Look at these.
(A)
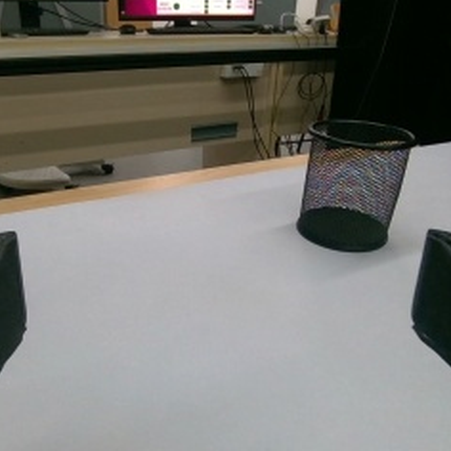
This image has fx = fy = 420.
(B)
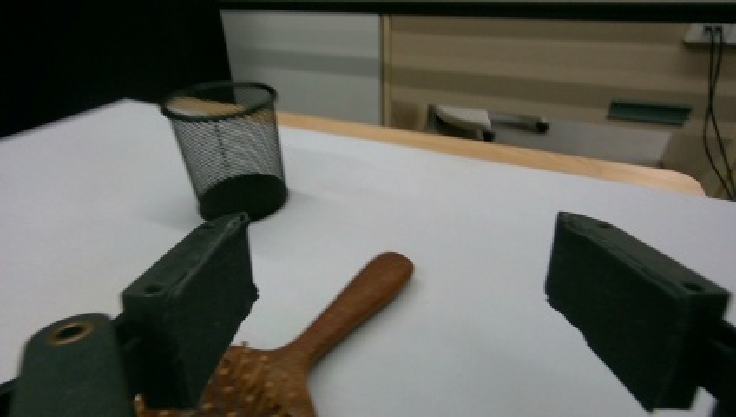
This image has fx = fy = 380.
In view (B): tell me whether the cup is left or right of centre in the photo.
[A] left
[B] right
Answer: A
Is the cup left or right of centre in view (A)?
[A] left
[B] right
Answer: B
